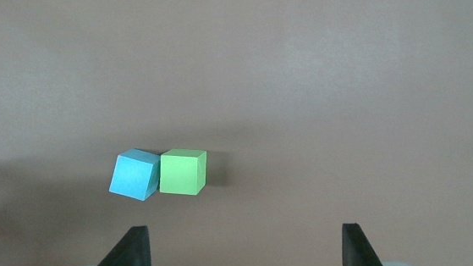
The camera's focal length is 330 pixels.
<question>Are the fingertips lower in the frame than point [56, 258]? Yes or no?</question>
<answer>no</answer>
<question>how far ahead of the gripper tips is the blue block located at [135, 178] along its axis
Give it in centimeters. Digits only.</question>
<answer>34.6</answer>
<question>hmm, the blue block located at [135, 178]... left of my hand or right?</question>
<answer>left</answer>
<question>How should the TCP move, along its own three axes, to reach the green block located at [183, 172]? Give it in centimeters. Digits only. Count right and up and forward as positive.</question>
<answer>[-11.9, -7.8, 34.3]</answer>
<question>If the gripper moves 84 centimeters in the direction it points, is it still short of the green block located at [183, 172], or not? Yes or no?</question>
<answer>no</answer>
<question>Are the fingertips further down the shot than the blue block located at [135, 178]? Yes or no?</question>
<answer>yes</answer>
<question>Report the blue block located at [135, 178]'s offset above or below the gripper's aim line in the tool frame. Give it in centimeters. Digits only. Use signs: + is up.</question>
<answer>-8.9</answer>
